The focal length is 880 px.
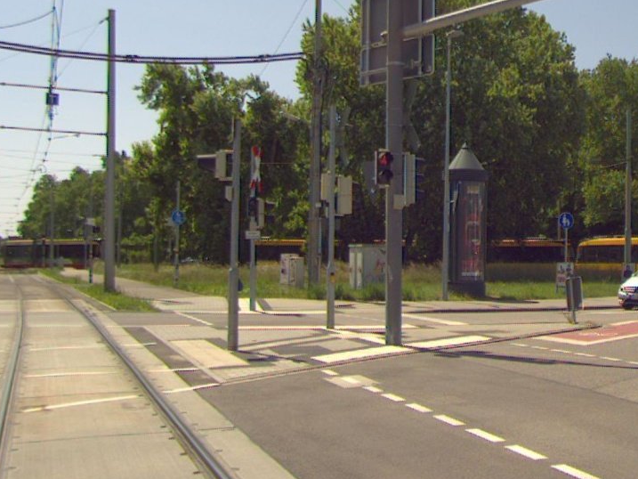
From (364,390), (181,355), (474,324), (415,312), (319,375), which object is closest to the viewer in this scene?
(364,390)

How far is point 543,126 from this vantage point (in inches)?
2017

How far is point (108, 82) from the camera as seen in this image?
112ft

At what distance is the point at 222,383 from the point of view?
33.7ft

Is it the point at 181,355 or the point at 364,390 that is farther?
the point at 181,355

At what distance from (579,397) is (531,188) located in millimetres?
47593

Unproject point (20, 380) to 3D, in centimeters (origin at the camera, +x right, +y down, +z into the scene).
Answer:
(-341, 158, 1089)

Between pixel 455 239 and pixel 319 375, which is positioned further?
pixel 455 239

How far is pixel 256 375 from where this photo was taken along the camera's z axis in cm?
1087

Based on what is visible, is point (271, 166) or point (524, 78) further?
point (271, 166)

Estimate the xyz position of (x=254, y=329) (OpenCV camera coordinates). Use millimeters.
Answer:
(-1160, 1625, 16808)

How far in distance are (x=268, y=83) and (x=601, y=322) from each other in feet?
124

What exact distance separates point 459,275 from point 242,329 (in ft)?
50.2

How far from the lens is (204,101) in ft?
176

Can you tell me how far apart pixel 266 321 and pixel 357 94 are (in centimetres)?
3440

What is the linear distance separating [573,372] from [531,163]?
5418 cm

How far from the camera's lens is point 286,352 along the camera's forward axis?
12.9m

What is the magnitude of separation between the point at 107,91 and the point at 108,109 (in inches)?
25.2

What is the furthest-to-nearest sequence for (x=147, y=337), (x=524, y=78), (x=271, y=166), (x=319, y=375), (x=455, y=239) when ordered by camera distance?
(x=271, y=166)
(x=524, y=78)
(x=455, y=239)
(x=147, y=337)
(x=319, y=375)

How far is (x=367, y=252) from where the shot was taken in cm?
3123

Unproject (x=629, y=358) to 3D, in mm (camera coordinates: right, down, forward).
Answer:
(4314, 1591, 11715)

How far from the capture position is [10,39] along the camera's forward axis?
27884 millimetres

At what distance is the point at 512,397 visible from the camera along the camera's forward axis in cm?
889
